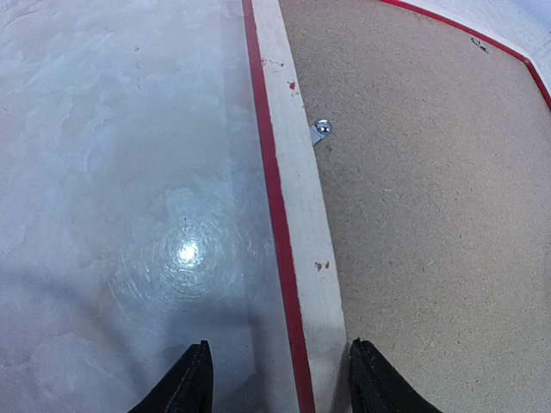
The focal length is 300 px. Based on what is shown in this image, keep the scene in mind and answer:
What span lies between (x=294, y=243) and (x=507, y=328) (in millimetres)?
141

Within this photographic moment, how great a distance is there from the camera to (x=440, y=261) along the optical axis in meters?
0.134

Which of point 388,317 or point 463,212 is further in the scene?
point 463,212

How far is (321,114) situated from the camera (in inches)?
5.75

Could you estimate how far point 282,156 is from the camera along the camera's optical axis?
0.127 m

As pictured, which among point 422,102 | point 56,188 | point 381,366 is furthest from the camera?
point 422,102

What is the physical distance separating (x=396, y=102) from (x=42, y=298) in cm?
20.1

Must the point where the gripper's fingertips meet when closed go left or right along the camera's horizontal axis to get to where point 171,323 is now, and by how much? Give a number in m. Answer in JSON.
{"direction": "left", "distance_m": 0.039}

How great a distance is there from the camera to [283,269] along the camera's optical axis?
0.116 metres

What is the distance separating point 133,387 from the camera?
0.090 metres

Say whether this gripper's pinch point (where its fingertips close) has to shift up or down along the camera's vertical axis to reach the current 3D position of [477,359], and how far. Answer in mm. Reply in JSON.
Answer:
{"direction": "down", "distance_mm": 30}

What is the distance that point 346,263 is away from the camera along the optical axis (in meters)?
0.124

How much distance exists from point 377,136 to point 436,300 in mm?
88

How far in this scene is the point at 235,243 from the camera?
0.116 meters

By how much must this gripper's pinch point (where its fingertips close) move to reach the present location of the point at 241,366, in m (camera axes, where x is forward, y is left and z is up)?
(0.008, 0.014, -0.009)

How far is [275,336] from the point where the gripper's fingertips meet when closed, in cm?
1.5

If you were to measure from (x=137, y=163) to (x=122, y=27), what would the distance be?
91 mm

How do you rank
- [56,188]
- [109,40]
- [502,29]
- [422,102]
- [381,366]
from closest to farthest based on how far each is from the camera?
1. [381,366]
2. [56,188]
3. [109,40]
4. [422,102]
5. [502,29]

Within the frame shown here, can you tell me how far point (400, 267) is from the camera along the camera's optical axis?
12.9 centimetres

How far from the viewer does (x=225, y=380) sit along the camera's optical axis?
0.099 meters

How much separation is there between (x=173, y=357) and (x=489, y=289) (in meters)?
0.161

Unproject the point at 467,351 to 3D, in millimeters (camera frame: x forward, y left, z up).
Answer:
(123, -98, -74)

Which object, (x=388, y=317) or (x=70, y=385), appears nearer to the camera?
(x=70, y=385)

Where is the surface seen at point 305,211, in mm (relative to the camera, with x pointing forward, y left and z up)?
(121, -12, -2)

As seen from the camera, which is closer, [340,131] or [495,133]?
[340,131]

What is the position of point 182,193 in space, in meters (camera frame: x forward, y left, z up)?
(0.117, 0.037, 0.006)

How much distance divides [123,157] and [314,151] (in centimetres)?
8.5
